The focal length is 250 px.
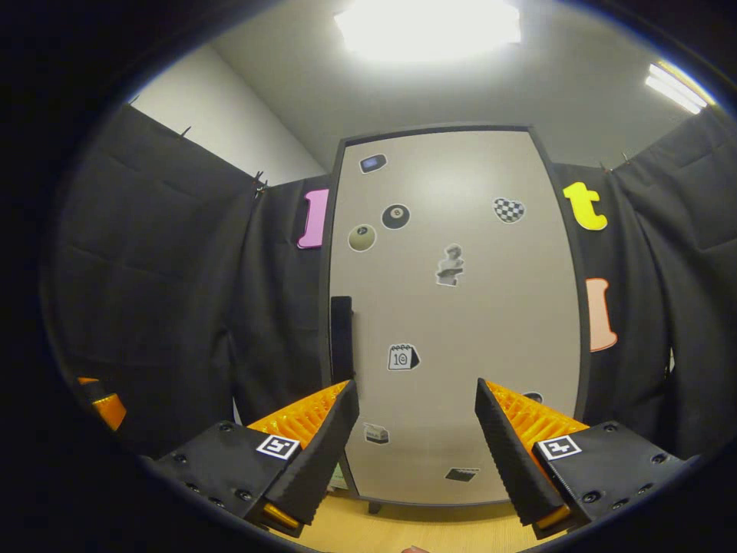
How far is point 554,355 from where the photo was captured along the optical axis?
0.227 m

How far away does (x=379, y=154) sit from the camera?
1.302 ft

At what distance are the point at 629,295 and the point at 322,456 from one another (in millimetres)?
1089

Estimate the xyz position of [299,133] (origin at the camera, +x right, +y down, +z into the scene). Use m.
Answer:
(-0.723, -1.493, 1.867)

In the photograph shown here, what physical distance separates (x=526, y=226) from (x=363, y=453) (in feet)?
1.479

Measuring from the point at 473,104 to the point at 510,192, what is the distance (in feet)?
6.344

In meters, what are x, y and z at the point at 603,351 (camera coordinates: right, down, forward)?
(0.882, 0.335, 0.570)

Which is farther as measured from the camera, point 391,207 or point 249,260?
point 249,260

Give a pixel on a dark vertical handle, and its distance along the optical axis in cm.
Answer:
(341,338), 30.8 cm

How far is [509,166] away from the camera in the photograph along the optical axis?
0.302 metres

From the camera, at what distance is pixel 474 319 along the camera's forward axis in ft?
0.920

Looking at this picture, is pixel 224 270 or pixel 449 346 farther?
pixel 224 270

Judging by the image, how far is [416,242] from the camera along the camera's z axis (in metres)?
0.331

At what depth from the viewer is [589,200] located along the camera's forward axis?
2.342 feet

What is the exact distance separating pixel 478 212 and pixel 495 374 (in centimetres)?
25.2

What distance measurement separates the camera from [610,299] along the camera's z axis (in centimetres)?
60.1

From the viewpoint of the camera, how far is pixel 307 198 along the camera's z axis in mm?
1088

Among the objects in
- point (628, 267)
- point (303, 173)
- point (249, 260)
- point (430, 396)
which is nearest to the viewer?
point (430, 396)

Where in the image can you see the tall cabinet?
[455,307]
